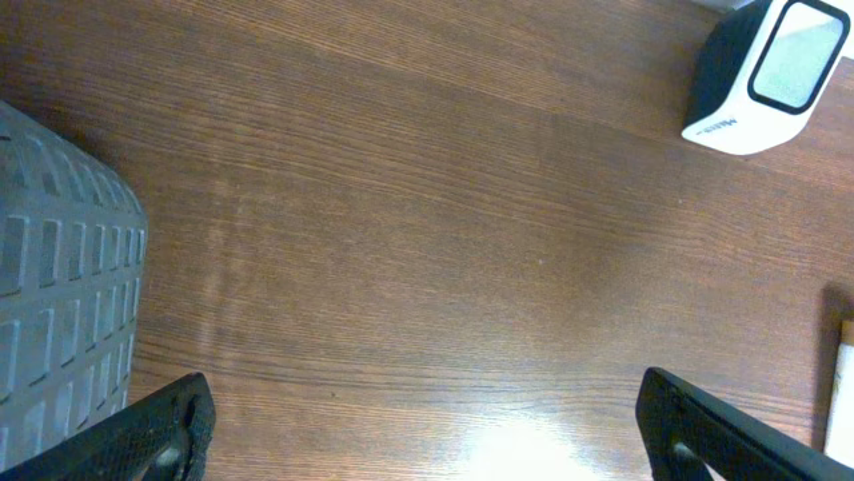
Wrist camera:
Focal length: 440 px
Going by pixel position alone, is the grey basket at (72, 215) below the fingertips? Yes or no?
No.
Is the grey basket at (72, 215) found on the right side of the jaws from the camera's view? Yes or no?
No.
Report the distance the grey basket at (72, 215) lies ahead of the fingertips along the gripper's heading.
The grey basket at (72, 215) is 0.102 meters ahead.
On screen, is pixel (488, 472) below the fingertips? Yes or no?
Yes.
